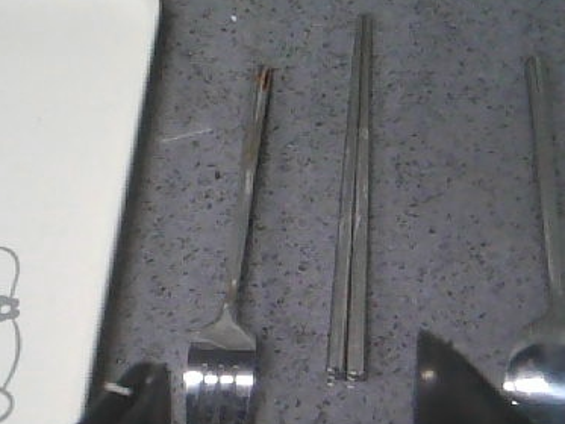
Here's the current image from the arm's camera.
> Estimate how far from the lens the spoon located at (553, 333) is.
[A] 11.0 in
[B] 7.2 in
A
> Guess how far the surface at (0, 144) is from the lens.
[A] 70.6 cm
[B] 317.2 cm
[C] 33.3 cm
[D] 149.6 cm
C
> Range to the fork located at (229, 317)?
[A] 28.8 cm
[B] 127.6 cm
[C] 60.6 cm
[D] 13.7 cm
A
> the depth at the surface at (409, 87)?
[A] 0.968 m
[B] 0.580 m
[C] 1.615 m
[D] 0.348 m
D
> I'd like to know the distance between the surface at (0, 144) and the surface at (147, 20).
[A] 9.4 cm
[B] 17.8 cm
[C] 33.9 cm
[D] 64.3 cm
A
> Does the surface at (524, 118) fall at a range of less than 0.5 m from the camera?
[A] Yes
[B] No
A
